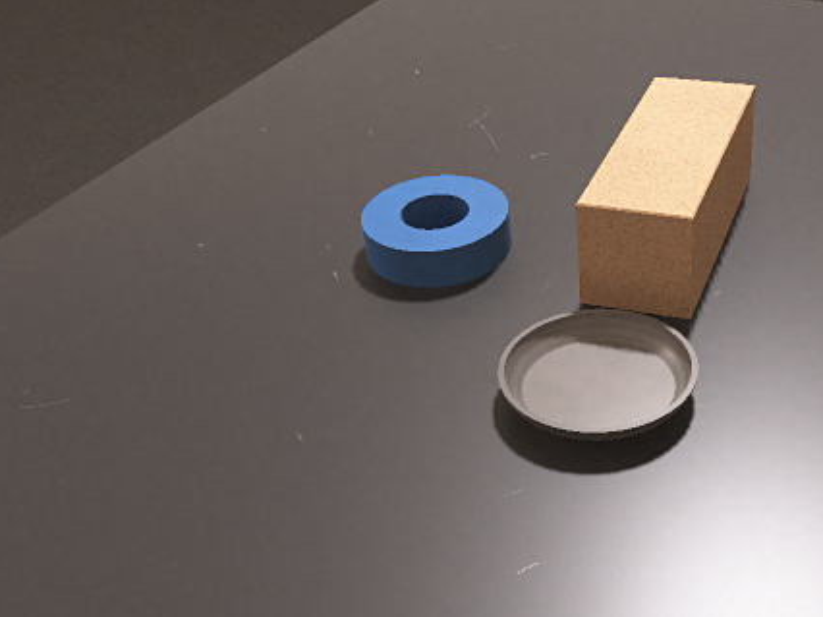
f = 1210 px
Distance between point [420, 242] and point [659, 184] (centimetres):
11
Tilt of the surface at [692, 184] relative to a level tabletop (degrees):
1
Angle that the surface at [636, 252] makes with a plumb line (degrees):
0
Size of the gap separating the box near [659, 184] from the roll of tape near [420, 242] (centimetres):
4
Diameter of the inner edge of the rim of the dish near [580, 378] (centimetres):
7
